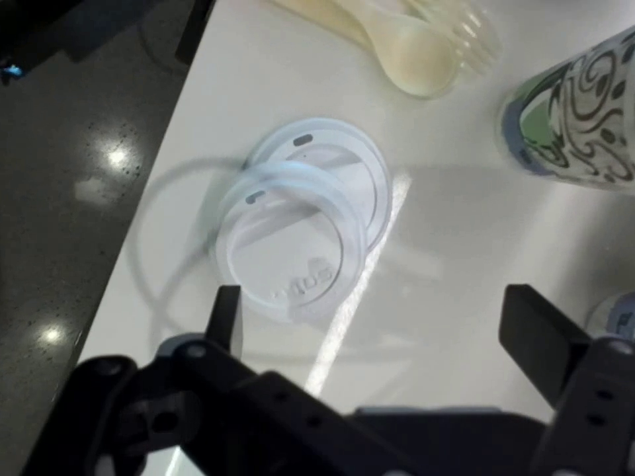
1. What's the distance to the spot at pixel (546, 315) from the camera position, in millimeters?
Close to 139 millimeters.
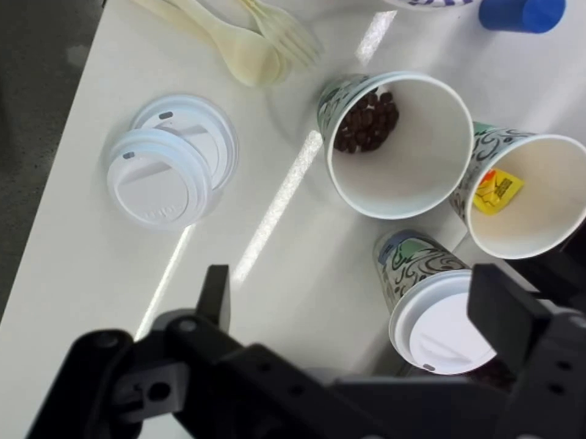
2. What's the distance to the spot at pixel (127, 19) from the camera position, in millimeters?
Close to 331 millimeters.
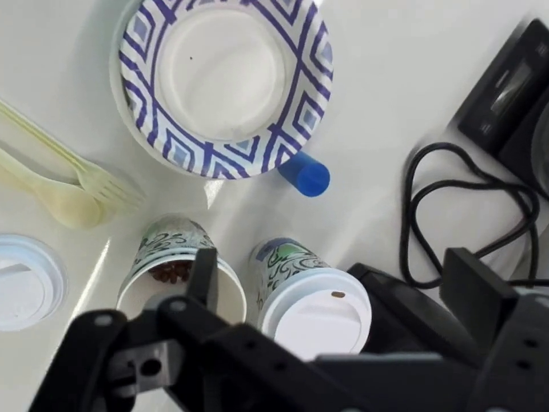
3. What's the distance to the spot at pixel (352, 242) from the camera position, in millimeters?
Close to 452 millimeters.
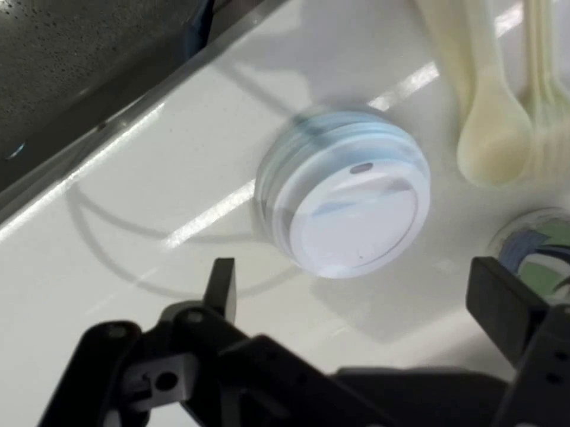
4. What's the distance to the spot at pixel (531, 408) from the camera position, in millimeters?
Close to 75 millimeters.
